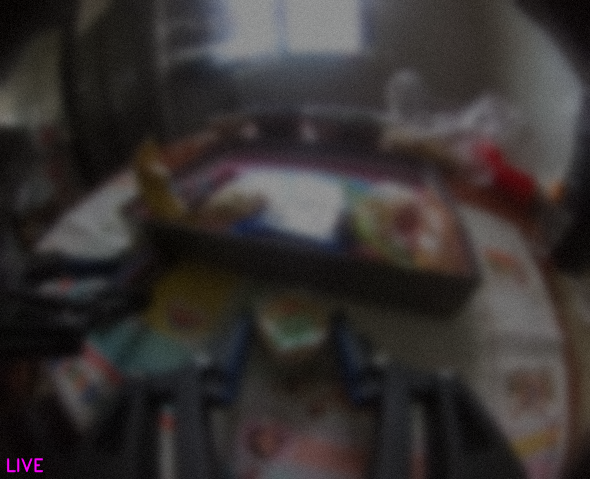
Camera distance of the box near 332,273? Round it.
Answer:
5in
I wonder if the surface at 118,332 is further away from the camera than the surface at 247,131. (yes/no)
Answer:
no
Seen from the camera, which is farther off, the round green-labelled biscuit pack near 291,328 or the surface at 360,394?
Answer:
the round green-labelled biscuit pack near 291,328
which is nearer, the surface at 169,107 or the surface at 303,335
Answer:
the surface at 303,335
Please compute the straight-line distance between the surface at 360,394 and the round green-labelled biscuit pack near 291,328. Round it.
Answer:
2in
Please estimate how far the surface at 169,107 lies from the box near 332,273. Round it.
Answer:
41in
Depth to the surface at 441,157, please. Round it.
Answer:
12in
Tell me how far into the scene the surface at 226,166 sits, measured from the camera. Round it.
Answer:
12in
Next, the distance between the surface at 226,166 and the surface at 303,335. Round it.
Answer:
11in
